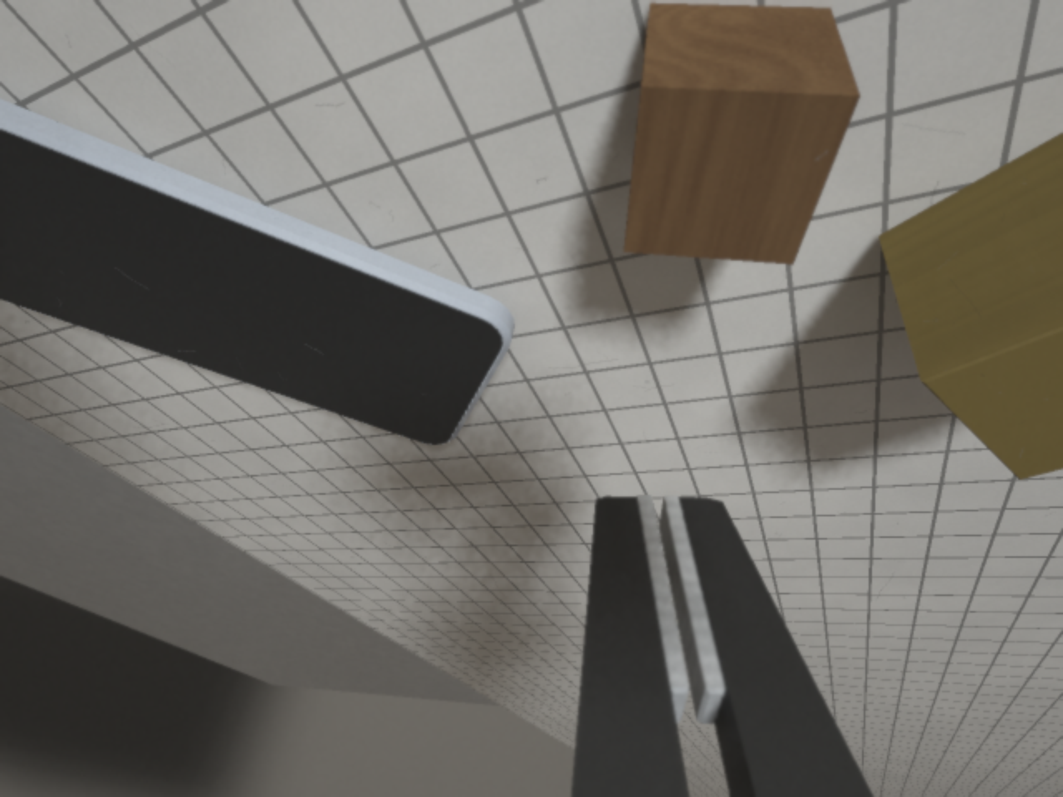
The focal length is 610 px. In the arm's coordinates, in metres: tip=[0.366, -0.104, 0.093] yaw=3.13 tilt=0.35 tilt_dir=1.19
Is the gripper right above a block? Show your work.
Block: at (736, 130)
Going straight down, the gripper lands at: (664, 269)
Error right in the image ≈ 0.002 m
Error up in the image ≈ 0.050 m
Image right, in the arm's axes = (cos(yaw), sin(yaw)) = (cos(3.13), sin(3.13)) = (-1.000, 0.012)
Image up, in the arm's axes = (-sin(yaw), cos(yaw)) = (-0.012, -1.000)
Move = error right * image right + error up * image up = 0.002 * (-1.000, 0.012) + 0.050 * (-0.012, -1.000) = (-0.003, -0.050) m
New position = tip + move = (0.366, -0.104) + (-0.003, -0.050) = (0.363, -0.154) m
Length of the move = sqrt((-0.003)^2 + (-0.050)^2) = 0.050 m
Lined up (within 0.02 m)? 0.050 >= 0.02, so no
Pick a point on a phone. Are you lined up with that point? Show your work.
Phone: at (236, 284)
Going straight down, the gripper lands at: (664, 269)
Error right in the image ≈ -0.108 m
Error up in the image ≈ -0.012 m
Image right, in the arm's axes = (cos(yaw), sin(yaw)) = (cos(3.13), sin(3.13)) = (-1.000, 0.012)
Image up, in the arm's axes = (-sin(yaw), cos(yaw)) = (-0.012, -1.000)
Move = error right * image right + error up * image up = -0.108 * (-1.000, 0.012) + (-0.012) * (-0.012, -1.000) = (0.108, 0.011) m
New position = tip + move = (0.366, -0.104) + (0.108, 0.011) = (0.474, -0.093) m
Length of the move = sqrt(0.108^2 + 0.011^2) = 0.109 m
Lined up (within 0.02 m)? 0.109 >= 0.02, so no
